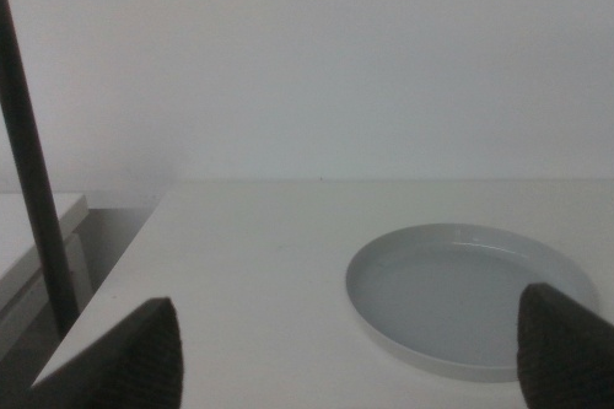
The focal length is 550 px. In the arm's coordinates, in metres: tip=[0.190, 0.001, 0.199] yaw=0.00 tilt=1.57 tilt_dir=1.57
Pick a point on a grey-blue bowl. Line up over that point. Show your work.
Grey-blue bowl: at (472, 292)
Where the gripper would land: below the picture
Error right in the picture ≈ 0.100 m
Error up in the picture ≈ 0.267 m
Picture right, in the arm's axes = (cos(yaw), sin(yaw)) = (cos(0.00), sin(0.00)) = (1.000, 0.000)
Picture up, in the arm's axes = (-sin(yaw), cos(yaw)) = (0.000, 1.000)
Move = error right × picture right + error up × picture up = 0.100 × (1.000, 0.000) + 0.267 × (0.000, 1.000) = (0.100, 0.267) m
New position = tip + move = (0.190, 0.001) + (0.100, 0.267) = (0.290, 0.268) m
Distance to move = √(0.100² + 0.267²) = 0.285 m
Already lined up (within 0.02 m)? 0.285 ≥ 0.02, so no
